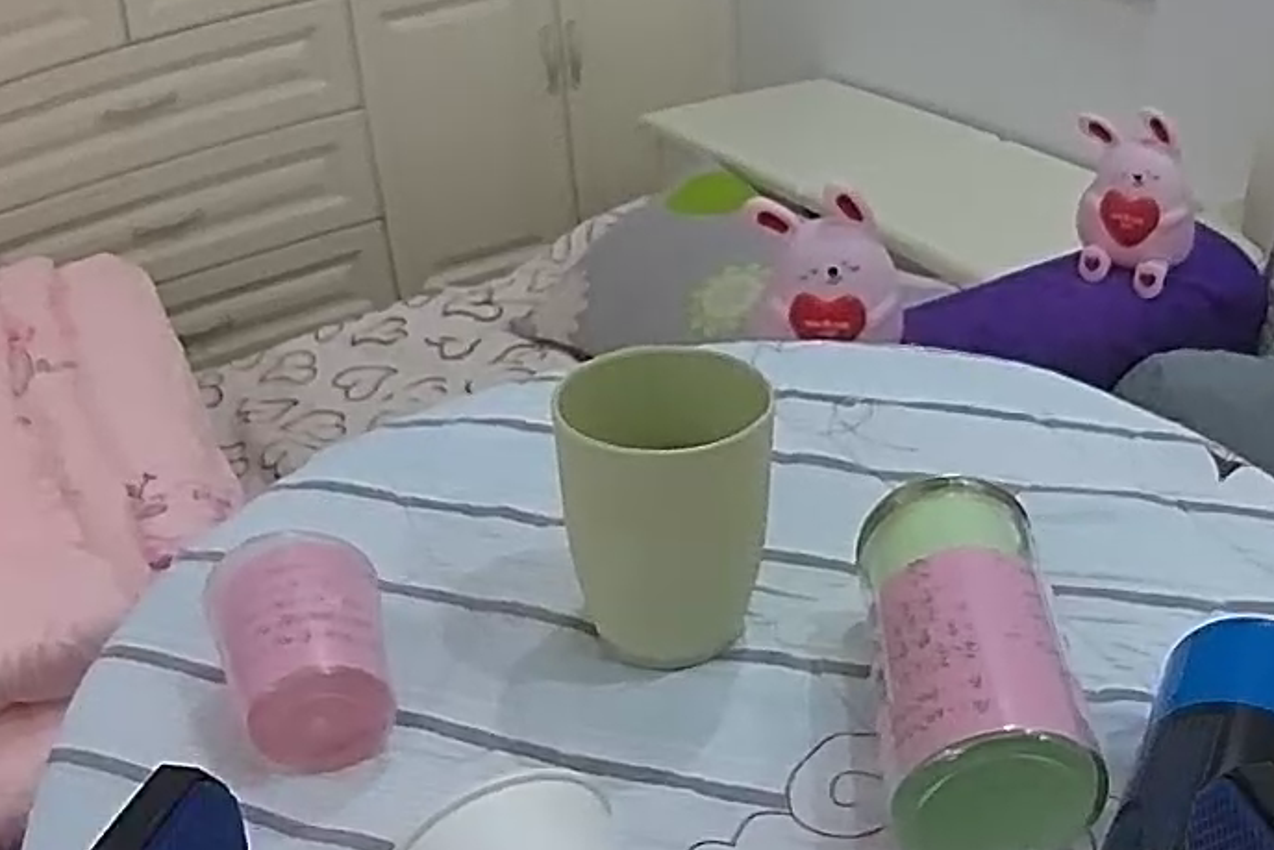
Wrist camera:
**To touch the green cup at <636, 552> and then the small pink cup at <295, 602>, should the gripper travel to the right or left?**
Left.

**Is the small pink cup at <295, 602>'s pixel column index in the image lower than the green cup at <636, 552>'s?**
Yes.

